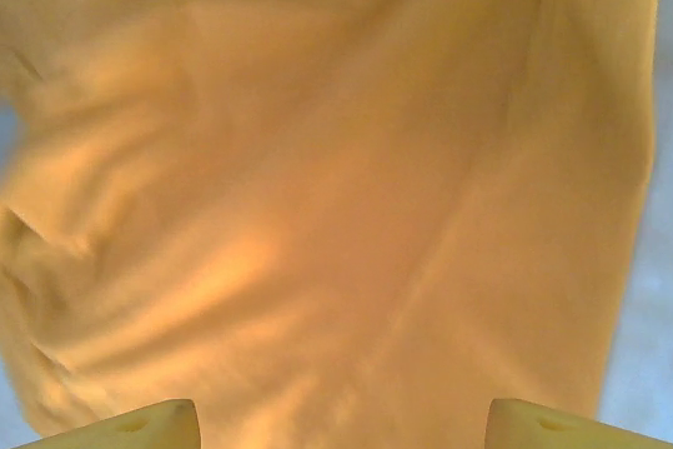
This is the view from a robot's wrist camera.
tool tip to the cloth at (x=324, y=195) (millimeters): 170
